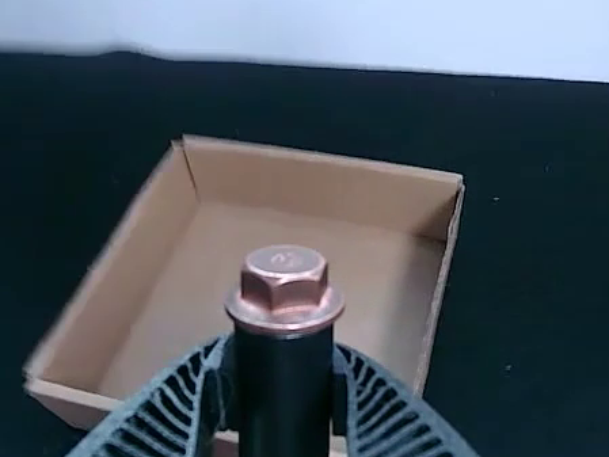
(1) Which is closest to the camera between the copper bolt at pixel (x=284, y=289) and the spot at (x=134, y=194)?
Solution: copper bolt at pixel (x=284, y=289)
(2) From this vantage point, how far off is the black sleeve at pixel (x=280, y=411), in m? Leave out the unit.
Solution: 0.119
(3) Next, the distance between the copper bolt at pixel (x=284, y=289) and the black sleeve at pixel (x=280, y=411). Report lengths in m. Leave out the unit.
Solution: 0.025
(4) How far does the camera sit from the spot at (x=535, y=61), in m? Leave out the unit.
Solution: 0.403
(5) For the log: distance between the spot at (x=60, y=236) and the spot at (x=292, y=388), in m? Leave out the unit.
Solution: 0.287
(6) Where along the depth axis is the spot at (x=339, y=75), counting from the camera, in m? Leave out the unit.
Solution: 0.445
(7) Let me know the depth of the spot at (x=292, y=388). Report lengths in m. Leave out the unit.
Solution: 0.117
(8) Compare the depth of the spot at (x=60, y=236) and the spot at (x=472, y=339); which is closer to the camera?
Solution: spot at (x=472, y=339)
